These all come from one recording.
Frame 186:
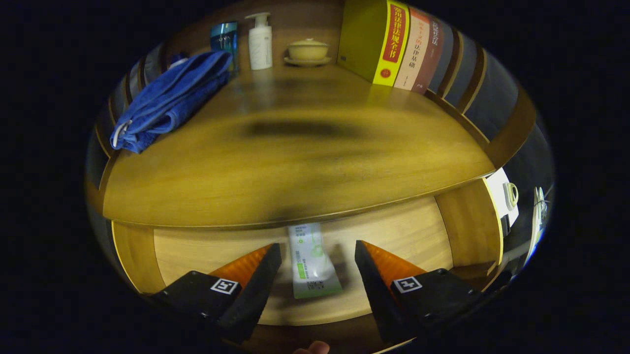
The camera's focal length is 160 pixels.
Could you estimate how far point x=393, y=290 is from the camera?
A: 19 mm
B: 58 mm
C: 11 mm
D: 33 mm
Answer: B
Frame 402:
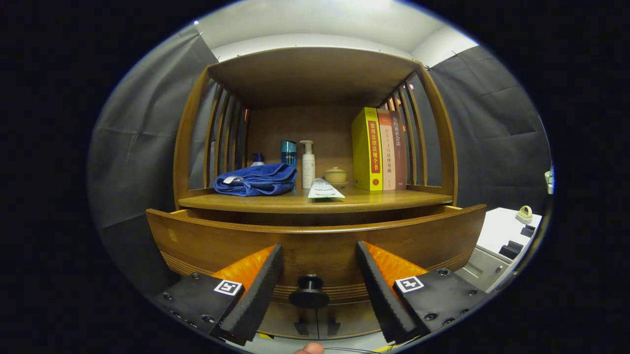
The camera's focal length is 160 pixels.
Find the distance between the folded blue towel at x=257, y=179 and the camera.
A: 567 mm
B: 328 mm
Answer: B
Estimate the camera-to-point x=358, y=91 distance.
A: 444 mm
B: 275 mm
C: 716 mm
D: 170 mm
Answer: A
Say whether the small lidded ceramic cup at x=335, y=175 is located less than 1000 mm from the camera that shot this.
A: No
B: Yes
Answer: B
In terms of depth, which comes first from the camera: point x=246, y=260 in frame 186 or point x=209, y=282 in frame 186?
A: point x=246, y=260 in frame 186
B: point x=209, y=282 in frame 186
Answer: B
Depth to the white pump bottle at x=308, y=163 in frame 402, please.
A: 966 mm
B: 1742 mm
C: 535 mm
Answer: C
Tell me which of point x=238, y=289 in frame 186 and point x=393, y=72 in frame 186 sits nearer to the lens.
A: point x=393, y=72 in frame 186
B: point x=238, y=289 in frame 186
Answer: B
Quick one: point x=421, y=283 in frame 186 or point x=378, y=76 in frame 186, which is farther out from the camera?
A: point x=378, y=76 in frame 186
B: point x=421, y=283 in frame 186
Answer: A
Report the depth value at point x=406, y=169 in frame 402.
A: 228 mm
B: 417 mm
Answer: B
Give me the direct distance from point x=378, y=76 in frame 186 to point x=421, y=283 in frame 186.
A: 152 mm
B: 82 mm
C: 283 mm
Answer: C
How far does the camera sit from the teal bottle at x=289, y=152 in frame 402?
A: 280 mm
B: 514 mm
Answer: B
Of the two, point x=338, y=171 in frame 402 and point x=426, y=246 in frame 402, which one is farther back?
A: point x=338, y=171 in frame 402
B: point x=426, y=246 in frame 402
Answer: A
